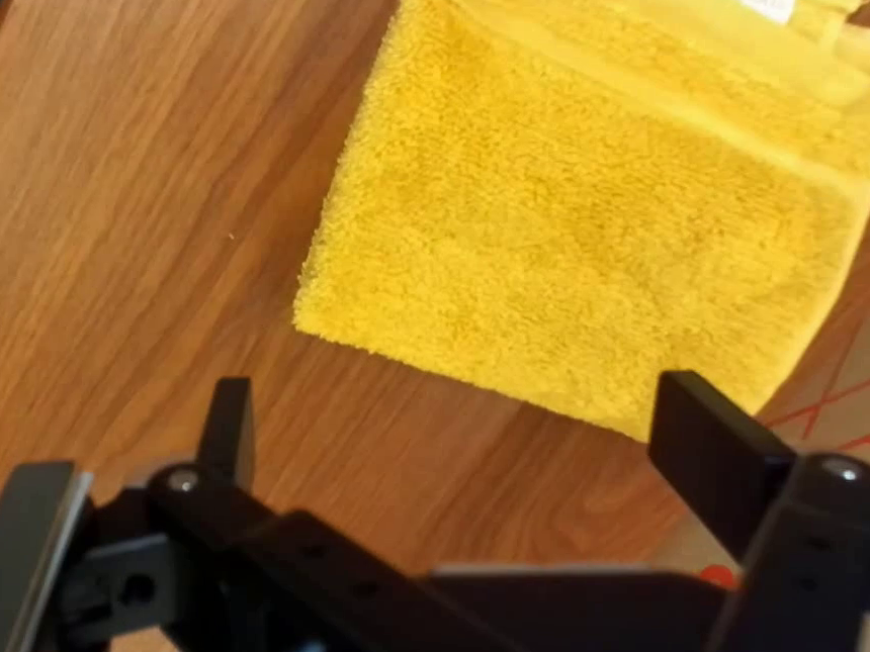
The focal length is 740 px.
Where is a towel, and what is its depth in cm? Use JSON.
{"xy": [590, 196], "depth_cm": 27.4}
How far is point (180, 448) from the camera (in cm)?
31.2
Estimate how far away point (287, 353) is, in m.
0.302
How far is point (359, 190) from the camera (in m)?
0.265
